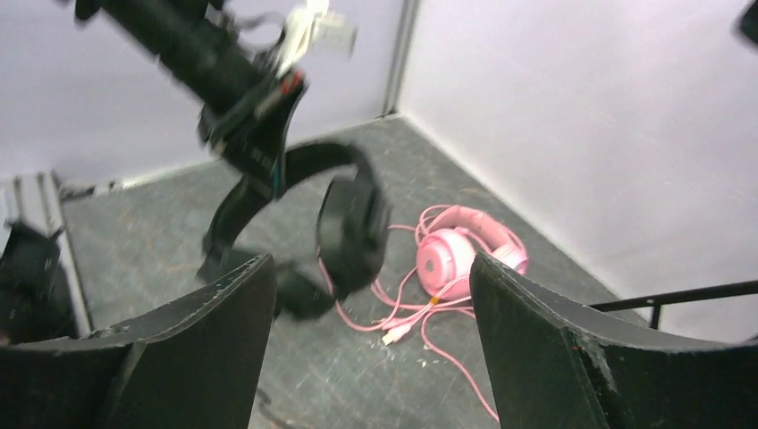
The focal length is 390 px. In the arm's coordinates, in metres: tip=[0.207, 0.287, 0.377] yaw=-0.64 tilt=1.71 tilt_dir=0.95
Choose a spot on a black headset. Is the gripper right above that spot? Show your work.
Black headset: at (356, 209)
Going straight down, the gripper lands: below the picture
Gap right in the picture ~ -0.002 m
Gap up in the picture ~ 0.100 m
Picture right, in the arm's axes = (cos(yaw), sin(yaw)) = (cos(-0.64), sin(-0.64)) = (0.802, -0.597)
Picture up, in the arm's axes = (-sin(yaw), cos(yaw)) = (0.597, 0.802)
Move = gap right * picture right + gap up * picture up = -0.002 * (0.802, -0.597) + 0.100 * (0.597, 0.802) = (0.058, 0.081) m
New position = tip + move = (0.207, 0.287) + (0.058, 0.081) = (0.265, 0.368) m
Distance to move = sqrt(0.058**2 + 0.081**2) = 0.100 m
Lined up (within 0.02 m)? 0.100 >= 0.02, so no
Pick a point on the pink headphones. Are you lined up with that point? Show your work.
Pink headphones: at (446, 254)
Going straight down, the gripper lands: below the picture
Gap right in the picture ~ 0.145 m
Gap up in the picture ~ 0.260 m
Picture right, in the arm's axes = (cos(yaw), sin(yaw)) = (cos(-0.64), sin(-0.64)) = (0.802, -0.597)
Picture up, in the arm's axes = (-sin(yaw), cos(yaw)) = (0.597, 0.802)
Move = gap right * picture right + gap up * picture up = 0.145 * (0.802, -0.597) + 0.260 * (0.597, 0.802) = (0.272, 0.122) m
New position = tip + move = (0.207, 0.287) + (0.272, 0.122) = (0.479, 0.409) m
Distance to move = sqrt(0.272**2 + 0.122**2) = 0.298 m
Lined up (within 0.02 m)? 0.298 >= 0.02, so no
